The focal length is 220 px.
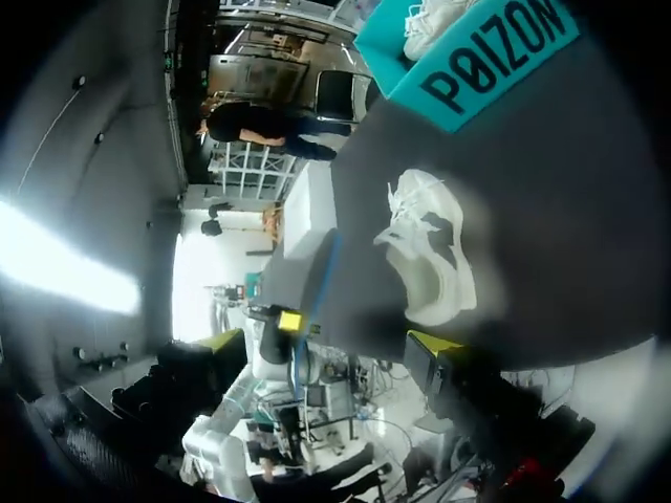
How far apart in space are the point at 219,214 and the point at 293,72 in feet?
13.04

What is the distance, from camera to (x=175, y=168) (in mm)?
3836

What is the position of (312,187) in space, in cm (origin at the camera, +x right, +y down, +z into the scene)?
(-5.5, -24.4, 77.9)

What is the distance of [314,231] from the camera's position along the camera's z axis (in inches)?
29.54

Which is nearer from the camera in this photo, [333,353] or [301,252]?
[301,252]

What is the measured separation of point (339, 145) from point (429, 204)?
8.302 feet

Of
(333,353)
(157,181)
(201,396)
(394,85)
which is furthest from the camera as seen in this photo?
(157,181)

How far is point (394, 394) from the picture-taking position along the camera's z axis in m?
1.44

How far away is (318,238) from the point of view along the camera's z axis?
2.679 ft

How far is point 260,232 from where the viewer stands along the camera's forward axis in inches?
207.01

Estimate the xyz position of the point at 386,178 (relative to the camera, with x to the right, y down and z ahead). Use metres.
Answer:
(0.147, -0.190, 0.522)

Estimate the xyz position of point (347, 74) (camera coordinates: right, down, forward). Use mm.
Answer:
(99, -912, 851)

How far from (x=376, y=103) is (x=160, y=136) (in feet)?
13.76

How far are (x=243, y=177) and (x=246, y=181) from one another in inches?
14.00

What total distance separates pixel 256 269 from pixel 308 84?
4.43 metres

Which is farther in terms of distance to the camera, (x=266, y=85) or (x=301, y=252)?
(x=266, y=85)

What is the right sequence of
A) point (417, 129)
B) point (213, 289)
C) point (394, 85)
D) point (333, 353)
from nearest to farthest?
point (394, 85) → point (417, 129) → point (213, 289) → point (333, 353)

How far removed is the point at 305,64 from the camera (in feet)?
12.71

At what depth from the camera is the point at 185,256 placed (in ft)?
13.88

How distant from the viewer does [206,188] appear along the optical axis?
494.9 cm

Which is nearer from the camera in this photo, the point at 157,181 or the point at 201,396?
the point at 201,396

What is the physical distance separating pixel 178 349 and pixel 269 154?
4.82 meters

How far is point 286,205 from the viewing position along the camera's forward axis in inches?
42.00
